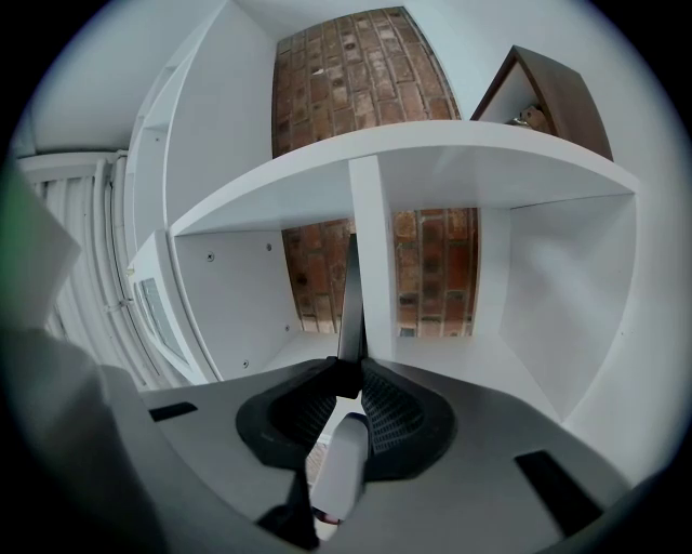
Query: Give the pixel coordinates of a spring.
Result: I'd need a view that shows the spring, and this one doesn't.
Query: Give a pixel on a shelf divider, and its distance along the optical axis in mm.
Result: (372, 249), 80 millimetres
